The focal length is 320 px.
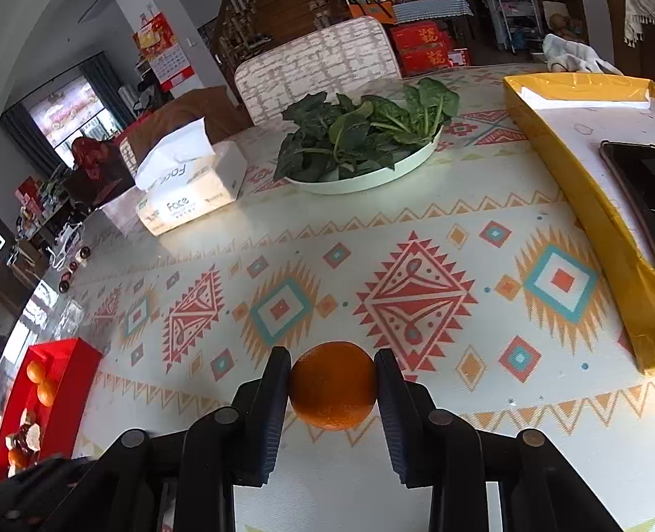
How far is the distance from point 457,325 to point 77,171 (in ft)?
13.156

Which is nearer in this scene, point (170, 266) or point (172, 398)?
point (172, 398)

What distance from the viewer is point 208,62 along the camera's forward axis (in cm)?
216.7

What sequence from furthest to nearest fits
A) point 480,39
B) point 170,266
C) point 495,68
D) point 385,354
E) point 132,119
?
point 132,119
point 480,39
point 495,68
point 170,266
point 385,354

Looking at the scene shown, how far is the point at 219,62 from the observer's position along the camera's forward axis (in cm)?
239.9

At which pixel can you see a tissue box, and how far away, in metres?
[189,192], 0.342 metres

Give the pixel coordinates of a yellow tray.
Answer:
[585,196]

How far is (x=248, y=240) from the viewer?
0.293 metres

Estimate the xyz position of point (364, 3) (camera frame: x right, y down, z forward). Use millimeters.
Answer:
(273, -1987, 1758)

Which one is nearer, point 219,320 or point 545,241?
point 545,241

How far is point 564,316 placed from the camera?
0.435 ft

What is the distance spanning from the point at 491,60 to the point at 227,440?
3.405 metres

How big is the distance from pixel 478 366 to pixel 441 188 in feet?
0.494

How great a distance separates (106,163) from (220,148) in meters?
3.652

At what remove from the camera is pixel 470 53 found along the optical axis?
7.985 ft

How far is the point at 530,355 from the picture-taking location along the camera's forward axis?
12.9cm

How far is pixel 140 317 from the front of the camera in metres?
0.284

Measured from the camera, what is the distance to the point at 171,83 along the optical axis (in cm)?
210.1

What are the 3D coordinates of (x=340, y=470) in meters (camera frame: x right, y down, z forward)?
(0.006, 0.099, 0.130)
